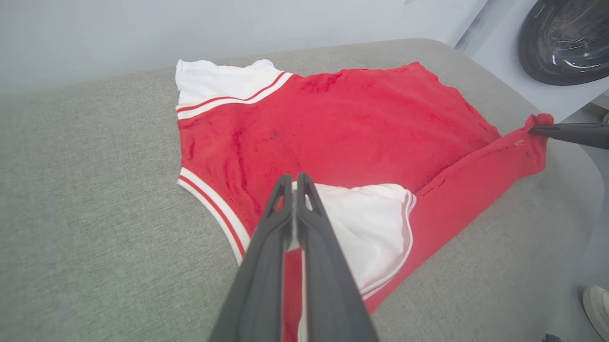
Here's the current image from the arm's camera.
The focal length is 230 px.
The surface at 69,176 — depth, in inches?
8.0
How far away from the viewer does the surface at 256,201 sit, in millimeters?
214
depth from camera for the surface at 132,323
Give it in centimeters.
15.0
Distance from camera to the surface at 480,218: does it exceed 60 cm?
no
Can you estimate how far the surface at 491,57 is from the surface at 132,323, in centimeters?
147.4
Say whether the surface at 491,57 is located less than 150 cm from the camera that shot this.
yes
